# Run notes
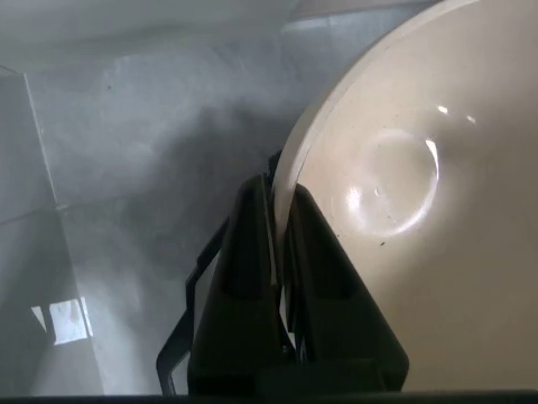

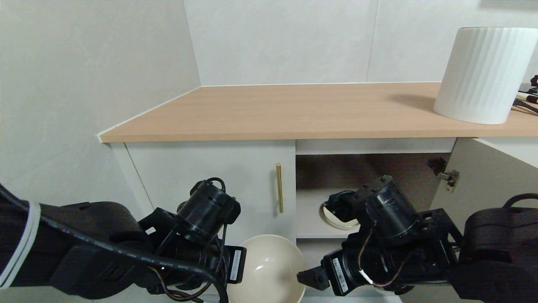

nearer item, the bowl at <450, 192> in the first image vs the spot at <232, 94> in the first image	The bowl at <450, 192> in the first image.
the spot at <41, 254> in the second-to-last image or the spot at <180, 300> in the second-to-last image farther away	The spot at <180, 300> in the second-to-last image.
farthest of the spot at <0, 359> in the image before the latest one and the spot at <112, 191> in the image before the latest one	The spot at <112, 191> in the image before the latest one.
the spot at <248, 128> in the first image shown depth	26.6 inches.
